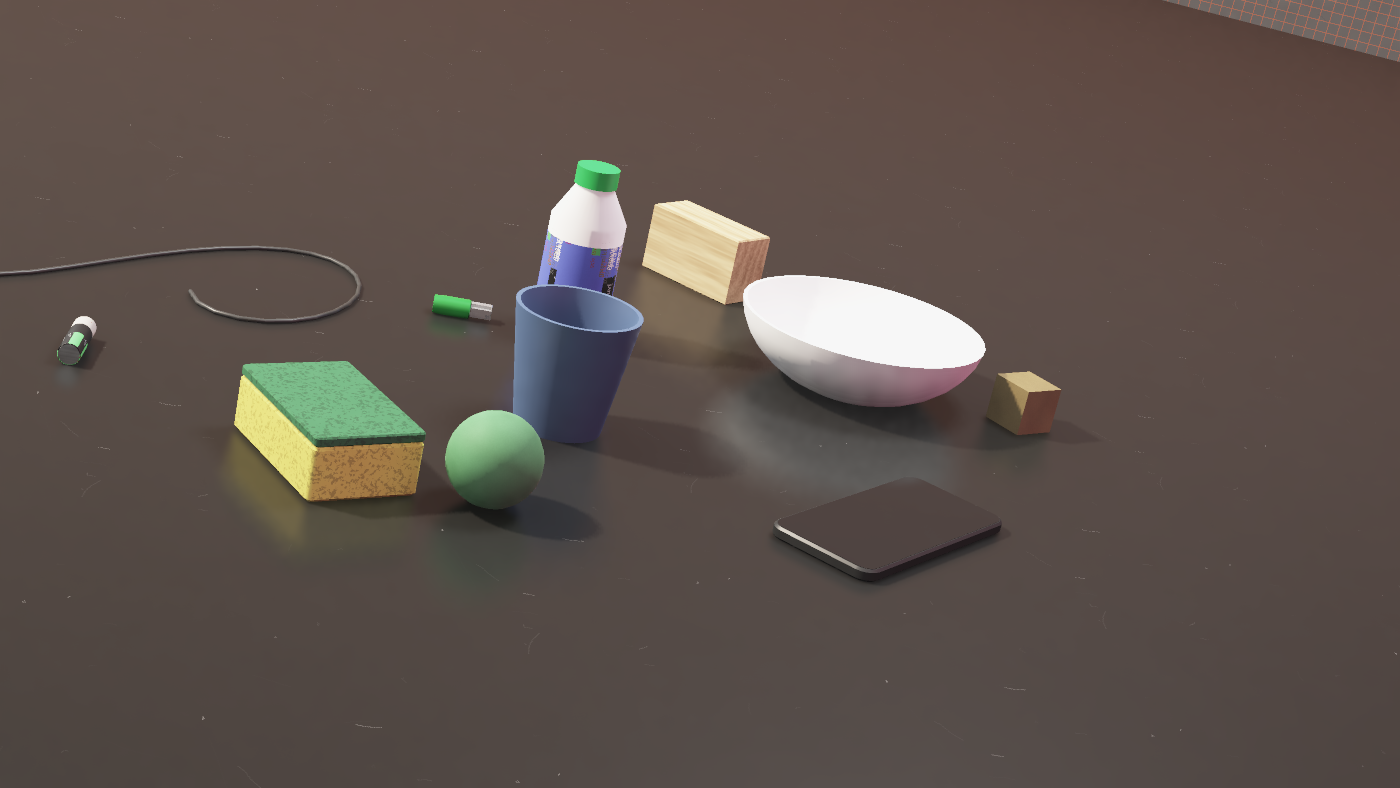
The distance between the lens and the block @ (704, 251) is 1.76 m.
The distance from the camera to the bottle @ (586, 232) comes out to 1.57 m.
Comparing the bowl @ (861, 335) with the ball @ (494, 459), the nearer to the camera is the ball.
